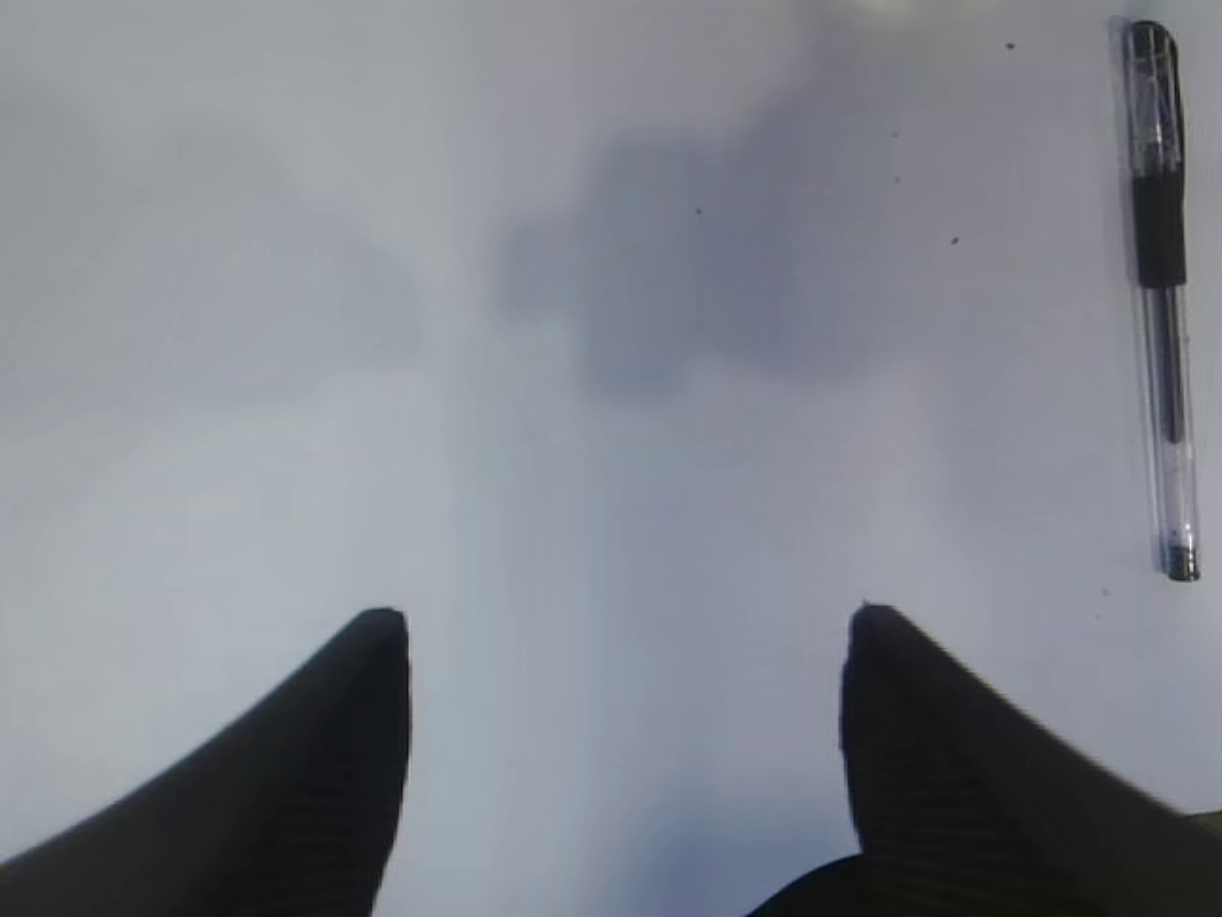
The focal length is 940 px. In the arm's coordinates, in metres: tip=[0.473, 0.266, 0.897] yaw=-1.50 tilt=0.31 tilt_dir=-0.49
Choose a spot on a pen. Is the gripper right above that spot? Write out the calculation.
Pen: at (1152, 81)
Where the gripper would land: (542, 498)
Error right in the image ≈ 0.160 m
Error up in the image ≈ 0.110 m
Image right, in the arm's axes = (cos(yaw), sin(yaw)) = (cos(-1.50), sin(-1.50)) = (0.071, -0.997)
Image up, in the arm's axes = (-sin(yaw), cos(yaw)) = (0.997, 0.071)
Move = error right × image right + error up × image up = 0.160 × (0.071, -0.997) + 0.110 × (0.997, 0.071) = (0.121, -0.152) m
New position = tip + move = (0.473, 0.266) + (0.121, -0.152) = (0.594, 0.114) m
Distance to move = √(0.121² + (-0.152)²) = 0.194 m
Lined up (within 0.02 m)? 0.194 ≥ 0.02, so no
